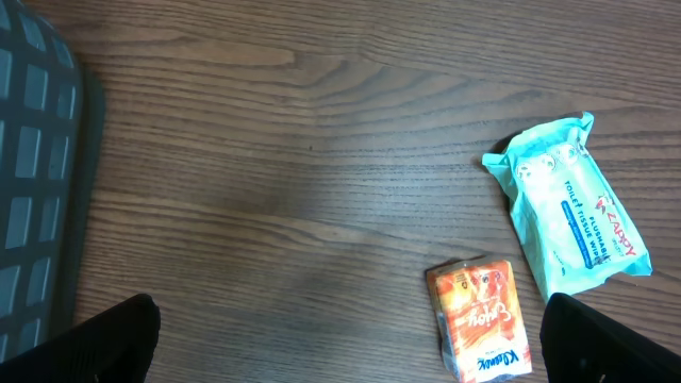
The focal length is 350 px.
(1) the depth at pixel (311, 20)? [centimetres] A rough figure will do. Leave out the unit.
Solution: 26
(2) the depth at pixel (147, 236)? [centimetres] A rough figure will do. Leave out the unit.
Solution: 25
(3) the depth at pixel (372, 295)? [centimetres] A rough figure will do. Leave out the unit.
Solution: 25
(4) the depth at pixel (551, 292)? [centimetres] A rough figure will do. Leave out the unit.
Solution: 23
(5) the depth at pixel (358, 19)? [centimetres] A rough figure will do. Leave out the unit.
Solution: 26
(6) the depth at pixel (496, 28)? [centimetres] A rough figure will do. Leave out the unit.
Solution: 26
